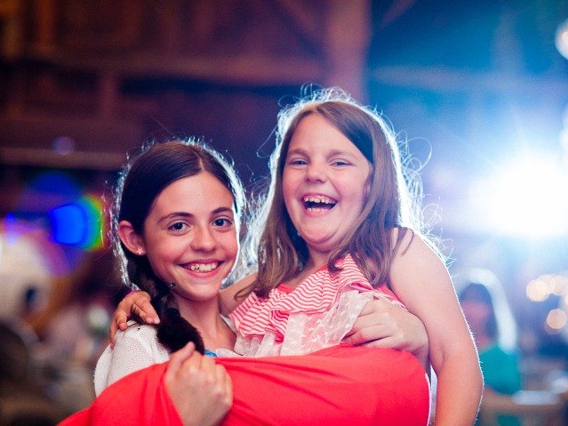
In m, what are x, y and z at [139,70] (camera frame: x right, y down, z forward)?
(-1.46, -1.43, 7.29)

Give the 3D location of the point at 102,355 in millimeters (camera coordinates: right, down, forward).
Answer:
(-406, 319, 1624)

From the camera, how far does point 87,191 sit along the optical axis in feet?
24.7

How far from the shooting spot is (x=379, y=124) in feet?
6.14

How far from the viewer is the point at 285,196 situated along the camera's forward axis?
1851 millimetres

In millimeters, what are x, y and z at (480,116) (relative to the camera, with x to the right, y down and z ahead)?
(2039, -1006, 7501)

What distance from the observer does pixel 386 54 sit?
296 inches

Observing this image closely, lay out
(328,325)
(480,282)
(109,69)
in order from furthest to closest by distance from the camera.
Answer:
(109,69)
(480,282)
(328,325)

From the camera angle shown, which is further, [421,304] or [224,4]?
[224,4]

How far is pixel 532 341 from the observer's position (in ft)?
24.5

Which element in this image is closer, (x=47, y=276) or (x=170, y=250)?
(x=170, y=250)

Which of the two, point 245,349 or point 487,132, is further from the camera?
point 487,132

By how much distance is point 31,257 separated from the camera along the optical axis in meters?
7.91

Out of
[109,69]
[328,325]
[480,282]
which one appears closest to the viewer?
[328,325]

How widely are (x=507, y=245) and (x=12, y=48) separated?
17.9 feet

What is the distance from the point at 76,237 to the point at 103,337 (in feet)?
7.72

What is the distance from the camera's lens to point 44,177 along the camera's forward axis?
749 centimetres

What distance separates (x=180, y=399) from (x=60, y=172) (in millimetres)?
6533

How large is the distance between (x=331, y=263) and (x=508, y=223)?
6.03 meters

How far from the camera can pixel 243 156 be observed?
709 cm

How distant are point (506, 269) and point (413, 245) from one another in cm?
636

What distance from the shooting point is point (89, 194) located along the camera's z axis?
7.54 meters

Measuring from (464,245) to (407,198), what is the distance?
5747mm
